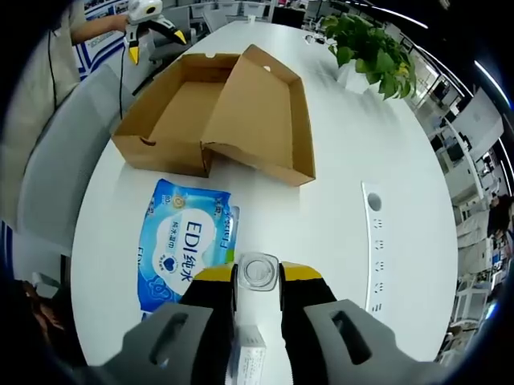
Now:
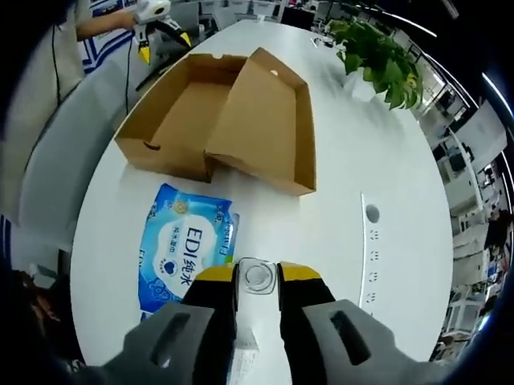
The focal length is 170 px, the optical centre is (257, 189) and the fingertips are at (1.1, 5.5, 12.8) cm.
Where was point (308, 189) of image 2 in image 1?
[308, 177]
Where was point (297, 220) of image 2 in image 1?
[298, 210]
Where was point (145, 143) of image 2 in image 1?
[141, 139]
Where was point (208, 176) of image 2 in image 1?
[206, 170]
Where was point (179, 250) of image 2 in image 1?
[178, 245]
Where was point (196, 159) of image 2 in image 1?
[193, 153]
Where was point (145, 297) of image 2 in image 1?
[145, 296]
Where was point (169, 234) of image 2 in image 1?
[167, 229]
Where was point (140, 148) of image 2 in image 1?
[136, 145]
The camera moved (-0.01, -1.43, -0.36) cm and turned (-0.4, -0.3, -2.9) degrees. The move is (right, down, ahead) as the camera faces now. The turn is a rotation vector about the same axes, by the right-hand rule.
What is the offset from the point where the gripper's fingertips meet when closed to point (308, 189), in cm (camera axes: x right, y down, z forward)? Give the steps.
Match in image 1: (308, 177)
Lens distortion: small
Without the rotation = (308, 177) rotated by (0.4, 0.3, 2.9) degrees = (310, 178)
Shift in y = 178 − 189 = -11 px
Pixels from centre = 178 − 189 = -11 px
Depth = (focal length × move down − pixels from centre × move ahead) ÷ shift = (170 × (-1.43) − (-11) × (-0.36)) ÷ (-11) = (-243.1 − 3.96) ÷ (-11) = -247.06 ÷ (-11) = 22.5 cm
Right of the camera ≈ 6.9 cm
Down from the camera ≈ -0.1 cm
From the fingertips = (right, down, depth) − fingertips = (6.9, -0.1, 22.5) − (1.1, 5.5, 12.8) = (5.8, -5.6, 9.7) cm
Would closing now pinch that exact spot? no
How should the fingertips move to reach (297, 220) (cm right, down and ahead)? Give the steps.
Match in image 1: (298, 210)
Lens distortion: small
Without the rotation = (298, 210) rotated by (0.4, 0.3, 2.9) degrees = (298, 211)
Shift in y = 211 − 220 = -9 px, too small to triangulate
Depth by eye ≈ 26.0 cm
Right of the camera ≈ 6.3 cm
Down from the camera ≈ 4.8 cm
From the fingertips = (right, down, depth) − fingertips = (6.3, 4.8, 26.0) − (1.1, 5.5, 12.8) = (5.2, -0.7, 13.2) cm
Would closing now pinch that exact spot? no
